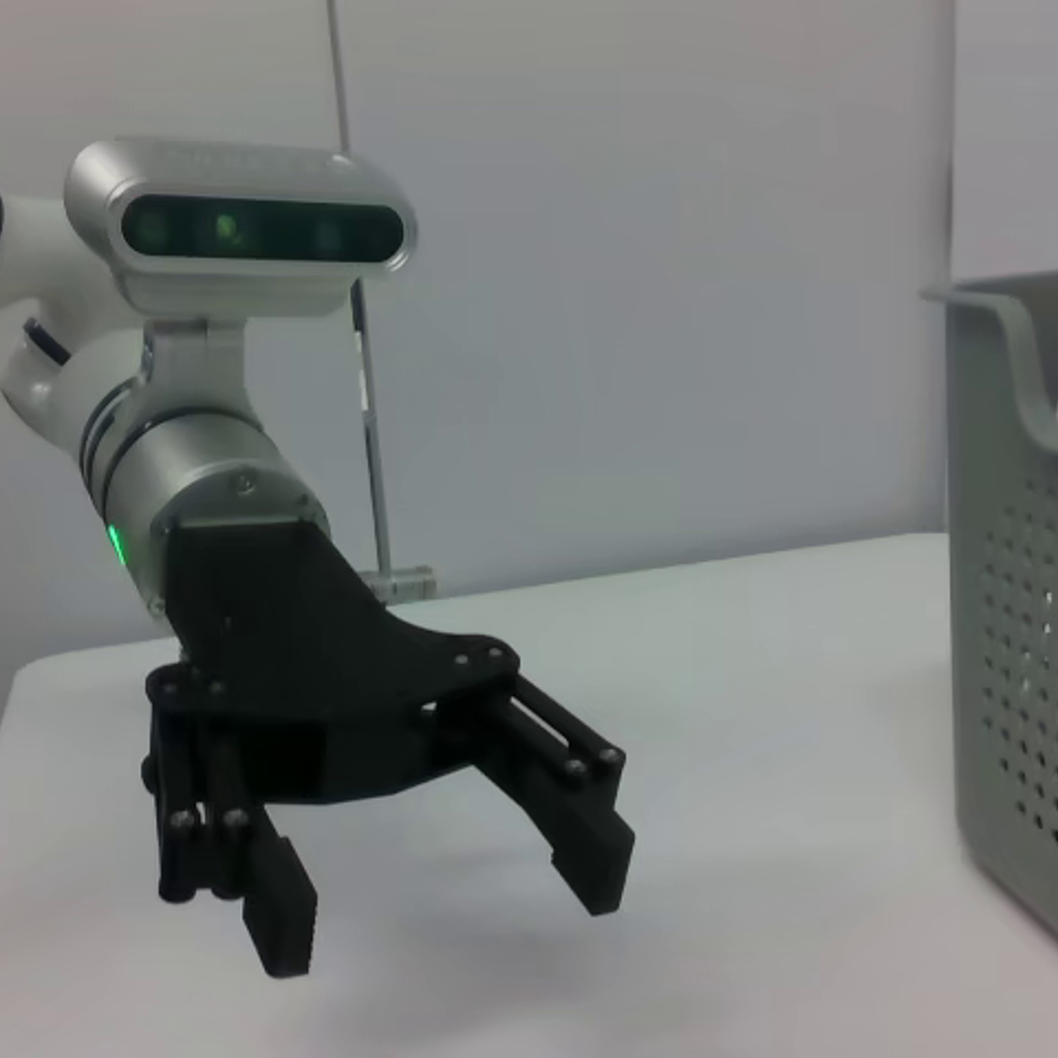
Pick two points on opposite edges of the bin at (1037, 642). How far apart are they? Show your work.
True size ≈ 20.9 cm
Opposite edges: (1013, 278), (1013, 898)
Size in pixels = 898 - 278 = 620 px
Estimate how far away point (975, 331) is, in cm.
41.0
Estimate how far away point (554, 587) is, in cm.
84.1
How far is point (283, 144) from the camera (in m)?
0.786
